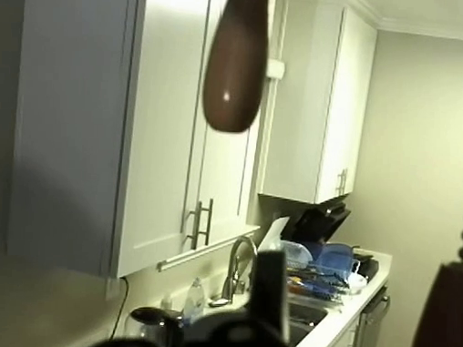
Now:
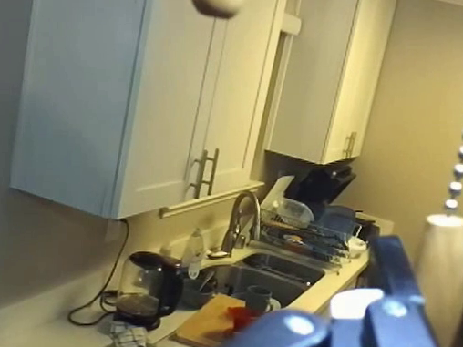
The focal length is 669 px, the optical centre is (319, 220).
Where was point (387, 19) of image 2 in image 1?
[369, 56]
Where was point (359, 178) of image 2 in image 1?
[353, 214]
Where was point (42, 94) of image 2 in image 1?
[34, 159]
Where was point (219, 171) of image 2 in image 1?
[214, 220]
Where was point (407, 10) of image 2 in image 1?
[388, 46]
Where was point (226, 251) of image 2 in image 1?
[227, 299]
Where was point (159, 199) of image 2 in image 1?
[157, 254]
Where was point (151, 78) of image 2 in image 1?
[142, 135]
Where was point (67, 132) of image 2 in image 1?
[61, 194]
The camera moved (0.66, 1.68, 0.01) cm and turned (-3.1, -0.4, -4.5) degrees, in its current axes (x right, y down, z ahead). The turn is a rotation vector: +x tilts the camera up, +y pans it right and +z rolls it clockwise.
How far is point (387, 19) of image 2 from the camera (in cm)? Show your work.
In image 1: (369, 56)
Lens distortion: small
Without the rotation = (369, 56) rotated by (3.1, 0.4, 4.5) degrees = (389, 22)
Disparity in y = 22 − 19 = 3 px, too small to triangulate
Depth by eye ≈ 396.8 cm
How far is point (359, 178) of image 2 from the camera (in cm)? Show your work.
In image 1: (353, 214)
Lens distortion: small
Without the rotation = (353, 214) rotated by (3.1, 0.4, 4.5) degrees = (360, 181)
Disparity in y = 181 − 178 = 3 px, too small to triangulate
Depth by eye ≈ 436.3 cm
